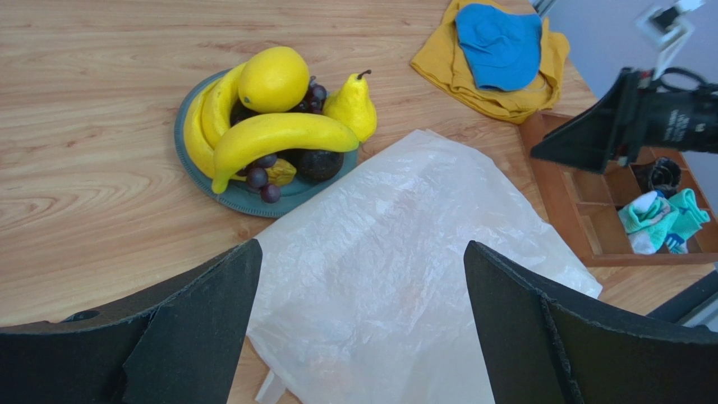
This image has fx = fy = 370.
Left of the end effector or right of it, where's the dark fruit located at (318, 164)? left
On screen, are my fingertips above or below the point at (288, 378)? above
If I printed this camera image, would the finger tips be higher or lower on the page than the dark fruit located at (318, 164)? lower
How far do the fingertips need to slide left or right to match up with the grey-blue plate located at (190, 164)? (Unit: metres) 0.193 m to the left
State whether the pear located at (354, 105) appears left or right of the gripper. left
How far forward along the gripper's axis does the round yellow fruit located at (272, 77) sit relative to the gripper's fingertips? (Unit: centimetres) roughly 25.6 cm
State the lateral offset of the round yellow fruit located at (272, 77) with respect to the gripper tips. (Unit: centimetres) 9.5 cm to the left
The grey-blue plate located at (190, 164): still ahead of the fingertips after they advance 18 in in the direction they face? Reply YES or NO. NO
